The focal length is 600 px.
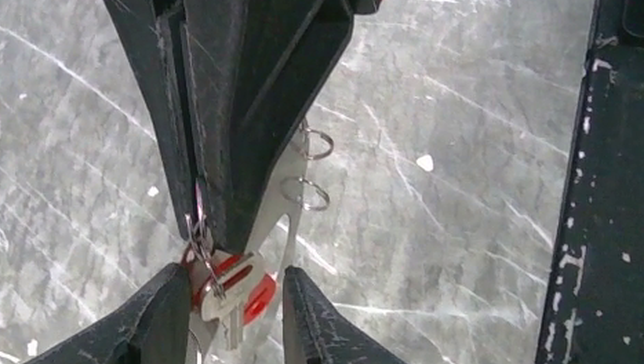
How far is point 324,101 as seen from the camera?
367 mm

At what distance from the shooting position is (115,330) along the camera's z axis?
0.095 metres

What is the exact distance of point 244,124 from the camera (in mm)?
154

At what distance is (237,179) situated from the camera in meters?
0.157

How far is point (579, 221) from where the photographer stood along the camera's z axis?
319 mm

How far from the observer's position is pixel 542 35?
373 mm

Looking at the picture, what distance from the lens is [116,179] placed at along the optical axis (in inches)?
14.09

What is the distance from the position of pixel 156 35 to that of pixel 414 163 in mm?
224

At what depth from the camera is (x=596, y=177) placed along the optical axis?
329mm

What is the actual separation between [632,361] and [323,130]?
0.643 ft

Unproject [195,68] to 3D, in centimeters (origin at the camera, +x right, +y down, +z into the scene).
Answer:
(-3.0, -2.7, 14.1)

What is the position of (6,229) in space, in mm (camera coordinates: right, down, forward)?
(-196, 29, 349)

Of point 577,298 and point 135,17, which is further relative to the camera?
point 577,298

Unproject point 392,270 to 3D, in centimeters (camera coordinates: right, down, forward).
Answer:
(3.6, 4.7, 31.7)

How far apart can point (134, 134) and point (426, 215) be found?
0.187 meters

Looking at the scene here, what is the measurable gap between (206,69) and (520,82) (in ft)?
0.864

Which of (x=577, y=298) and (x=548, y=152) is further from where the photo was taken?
(x=548, y=152)

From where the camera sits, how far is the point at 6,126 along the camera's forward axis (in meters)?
0.384

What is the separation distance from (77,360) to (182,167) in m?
0.080

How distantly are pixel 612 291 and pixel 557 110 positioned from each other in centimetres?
10.5

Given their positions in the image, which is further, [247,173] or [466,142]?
[466,142]

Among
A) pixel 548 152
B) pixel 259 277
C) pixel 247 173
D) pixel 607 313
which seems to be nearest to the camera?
pixel 247 173

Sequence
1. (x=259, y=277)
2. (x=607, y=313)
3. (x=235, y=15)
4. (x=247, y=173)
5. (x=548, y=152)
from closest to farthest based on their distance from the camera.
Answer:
1. (x=235, y=15)
2. (x=247, y=173)
3. (x=259, y=277)
4. (x=607, y=313)
5. (x=548, y=152)
